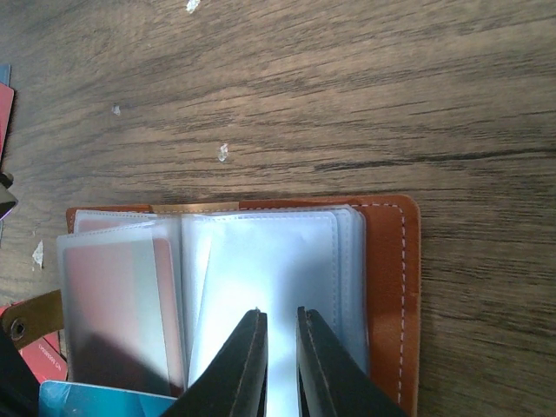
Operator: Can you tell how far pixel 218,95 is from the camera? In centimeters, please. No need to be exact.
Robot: 13 centimeters.
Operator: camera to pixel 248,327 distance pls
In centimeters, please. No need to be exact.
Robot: 8 centimeters.
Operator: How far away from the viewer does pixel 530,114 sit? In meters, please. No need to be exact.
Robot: 0.08 meters.
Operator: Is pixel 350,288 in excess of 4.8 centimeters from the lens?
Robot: Yep.
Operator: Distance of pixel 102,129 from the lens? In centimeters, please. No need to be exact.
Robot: 17 centimeters.
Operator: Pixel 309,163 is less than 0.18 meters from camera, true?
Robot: Yep.
